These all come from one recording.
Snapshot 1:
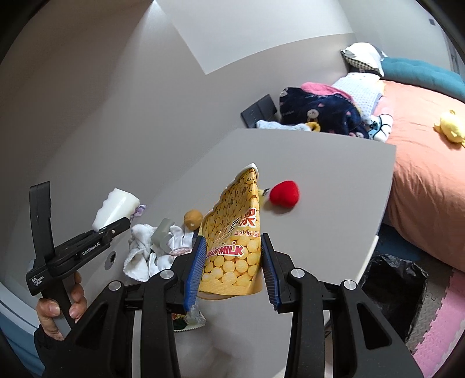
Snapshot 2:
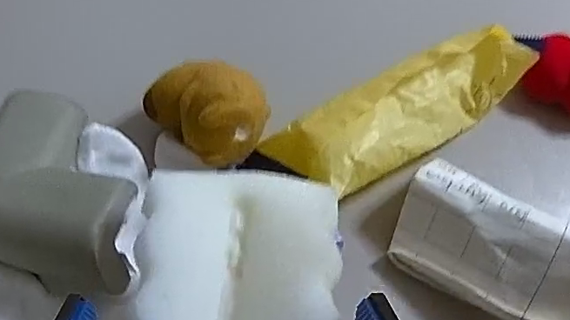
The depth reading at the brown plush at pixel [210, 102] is 19 cm.
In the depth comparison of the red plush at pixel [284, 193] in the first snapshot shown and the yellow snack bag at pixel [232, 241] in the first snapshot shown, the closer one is the yellow snack bag.
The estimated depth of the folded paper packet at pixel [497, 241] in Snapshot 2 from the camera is 16 cm.
